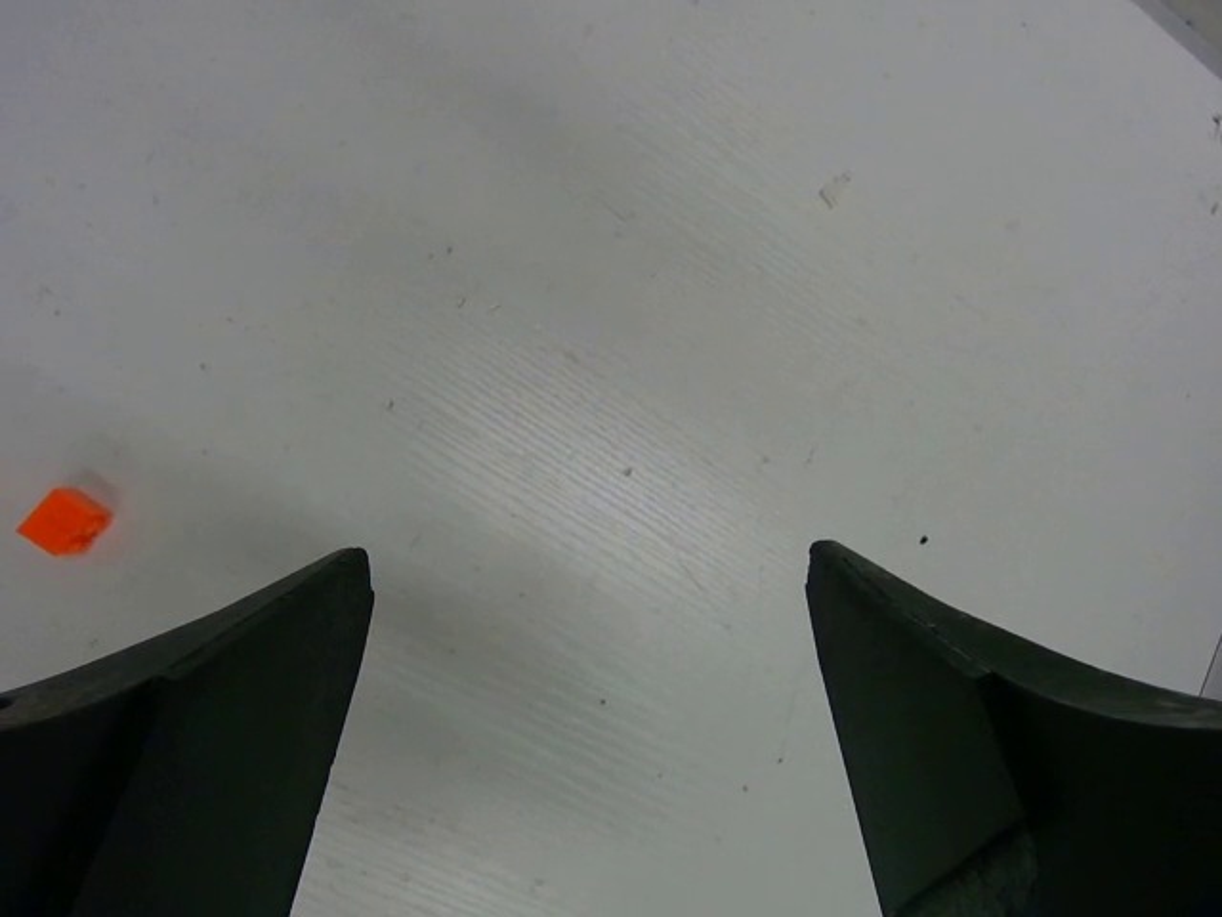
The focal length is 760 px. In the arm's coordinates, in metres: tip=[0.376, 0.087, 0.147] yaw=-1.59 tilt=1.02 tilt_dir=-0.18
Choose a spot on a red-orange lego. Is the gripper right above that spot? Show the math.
Red-orange lego: at (65, 524)
Going straight down, the gripper lands at: (513, 560)
Gap right in the picture ≈ -0.134 m
Gap up in the picture ≈ 0.011 m
Picture right, in the arm's axes = (cos(yaw), sin(yaw)) = (cos(-1.59), sin(-1.59)) = (-0.019, -1.000)
Picture up, in the arm's axes = (-sin(yaw), cos(yaw)) = (1.000, -0.019)
Move = gap right × picture right + gap up × picture up = -0.134 × (-0.019, -1.000) + 0.011 × (1.000, -0.019) = (0.014, 0.134) m
Target = tip + move = (0.376, 0.087) + (0.014, 0.134) = (0.390, 0.221) m
Distance to move = √(0.014² + 0.134²) = 0.135 m
Lined up (within 0.02 m)? 0.135 ≥ 0.02, so no
